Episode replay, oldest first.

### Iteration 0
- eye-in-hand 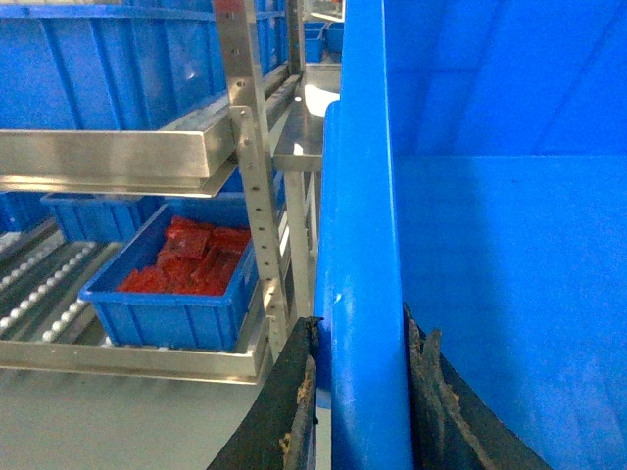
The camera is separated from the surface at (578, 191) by 28.7 cm.
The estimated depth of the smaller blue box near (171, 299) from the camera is 85.5 cm.
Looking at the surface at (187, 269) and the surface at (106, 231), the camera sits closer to the surface at (187, 269).

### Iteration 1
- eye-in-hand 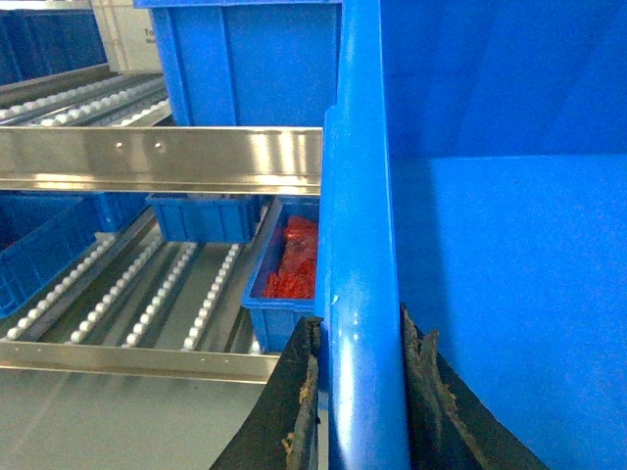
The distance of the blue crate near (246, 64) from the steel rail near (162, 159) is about 18.8 cm.
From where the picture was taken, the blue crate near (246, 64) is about 50.0 cm away.
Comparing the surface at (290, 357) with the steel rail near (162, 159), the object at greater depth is the steel rail near (162, 159).

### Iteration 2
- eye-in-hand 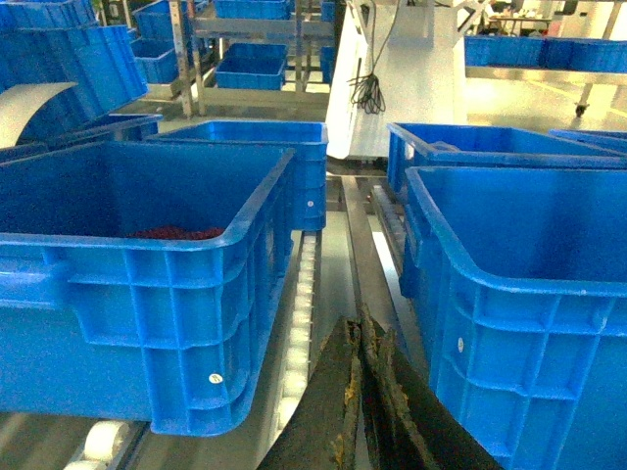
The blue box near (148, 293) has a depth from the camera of 25.5 cm.
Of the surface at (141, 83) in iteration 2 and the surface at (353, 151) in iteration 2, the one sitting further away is the surface at (353, 151) in iteration 2.
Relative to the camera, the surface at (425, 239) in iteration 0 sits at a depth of 27.6 cm.
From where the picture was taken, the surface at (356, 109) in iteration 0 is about 11.9 cm away.
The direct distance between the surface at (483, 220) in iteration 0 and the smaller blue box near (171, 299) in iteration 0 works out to 74.0 cm.
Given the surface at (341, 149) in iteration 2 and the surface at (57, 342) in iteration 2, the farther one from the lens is the surface at (341, 149) in iteration 2.
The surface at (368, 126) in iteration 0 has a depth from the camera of 11.5 cm.
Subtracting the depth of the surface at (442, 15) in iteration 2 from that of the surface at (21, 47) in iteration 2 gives -57.5 cm.
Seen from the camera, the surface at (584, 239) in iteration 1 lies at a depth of 26.9 cm.
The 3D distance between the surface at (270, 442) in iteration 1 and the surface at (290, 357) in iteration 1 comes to 1.8 cm.
